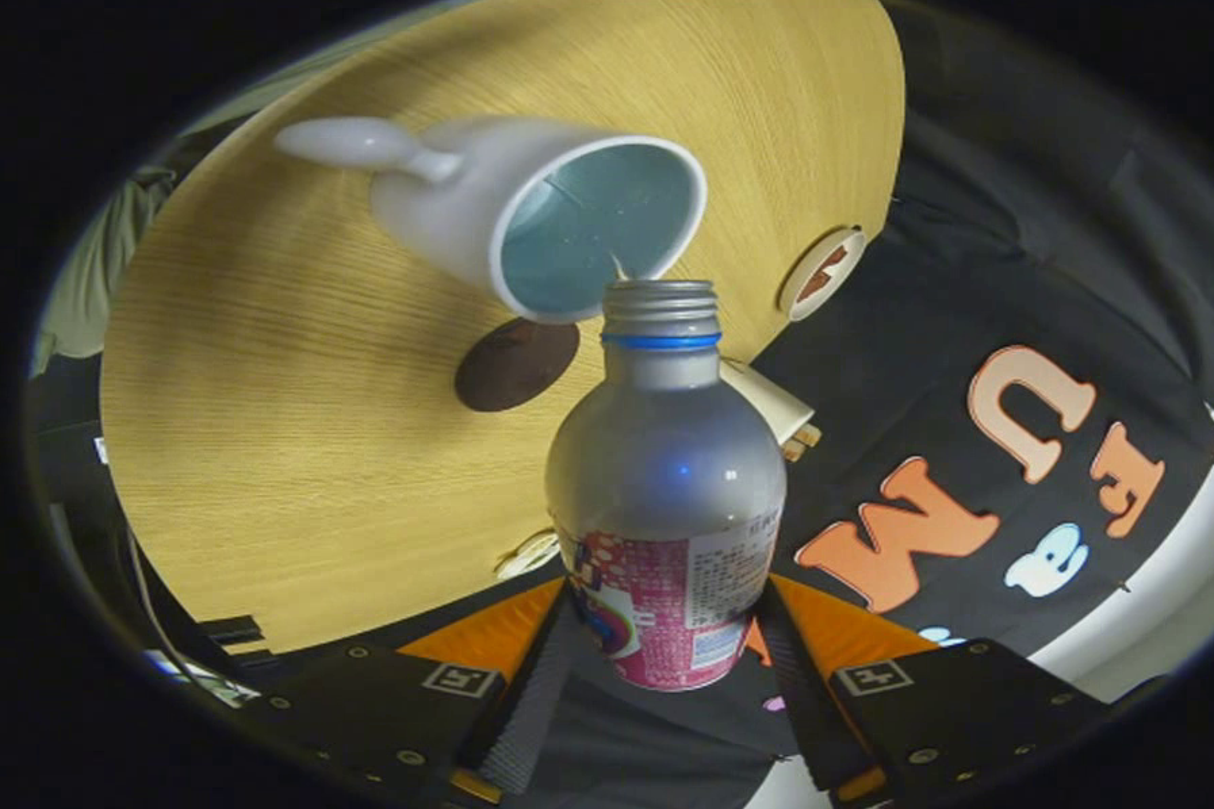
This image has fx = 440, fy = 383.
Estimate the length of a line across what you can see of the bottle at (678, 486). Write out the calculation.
True span ≈ 6.4 cm
Edges: (546, 460), (783, 507)
Apparent span = √((783 - 546)² + (507 - 460)²) = 242 px
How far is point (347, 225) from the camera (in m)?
0.13
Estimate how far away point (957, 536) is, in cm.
63.9
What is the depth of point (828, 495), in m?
0.72
